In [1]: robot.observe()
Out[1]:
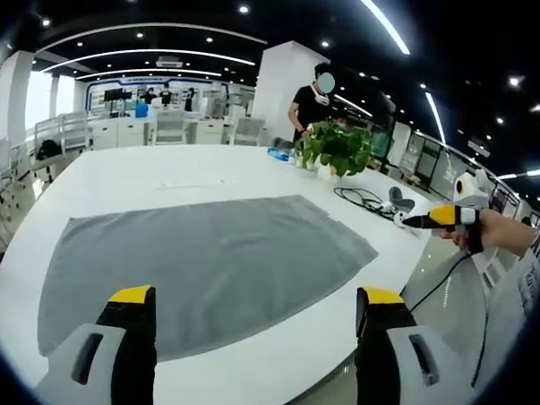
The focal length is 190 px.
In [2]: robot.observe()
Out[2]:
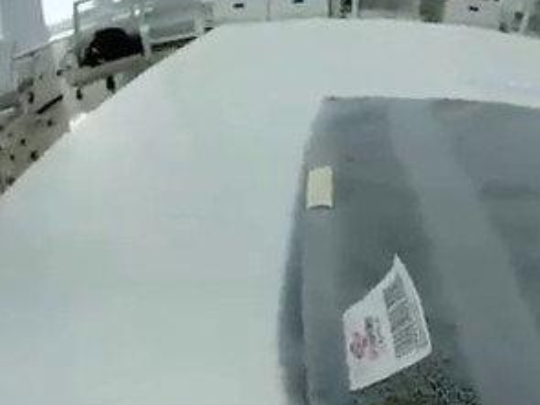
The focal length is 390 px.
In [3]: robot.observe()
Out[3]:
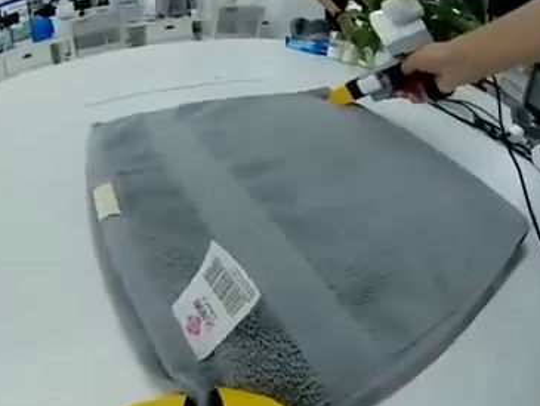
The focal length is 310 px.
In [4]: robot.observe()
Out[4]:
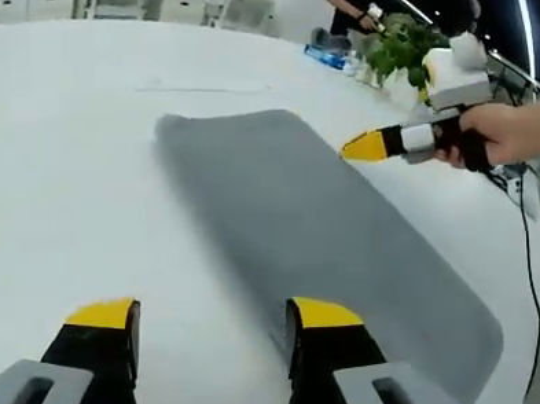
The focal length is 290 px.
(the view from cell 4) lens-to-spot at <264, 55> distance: 718 millimetres.
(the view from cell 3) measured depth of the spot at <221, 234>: 182 millimetres.
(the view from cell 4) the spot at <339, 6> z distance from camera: 1375 millimetres.
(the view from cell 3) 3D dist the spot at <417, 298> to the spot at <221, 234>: 122 millimetres.
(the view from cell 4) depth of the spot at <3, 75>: 266 millimetres.
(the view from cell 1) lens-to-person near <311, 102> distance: 1646 millimetres.
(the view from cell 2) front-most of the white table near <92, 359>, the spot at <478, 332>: The spot at <478, 332>.
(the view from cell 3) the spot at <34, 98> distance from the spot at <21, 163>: 315 millimetres.
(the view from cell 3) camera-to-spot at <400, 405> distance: 117 millimetres.
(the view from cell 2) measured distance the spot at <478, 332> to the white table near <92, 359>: 168 millimetres.
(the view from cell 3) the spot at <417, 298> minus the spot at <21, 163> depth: -89 millimetres.
